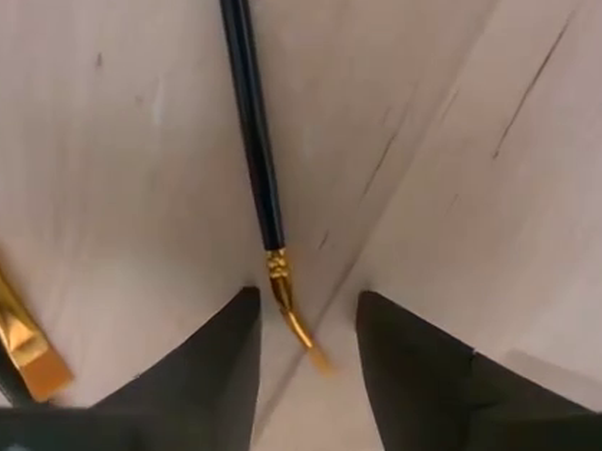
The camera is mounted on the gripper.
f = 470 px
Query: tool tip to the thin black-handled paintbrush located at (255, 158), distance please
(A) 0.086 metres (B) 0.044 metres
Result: (B)
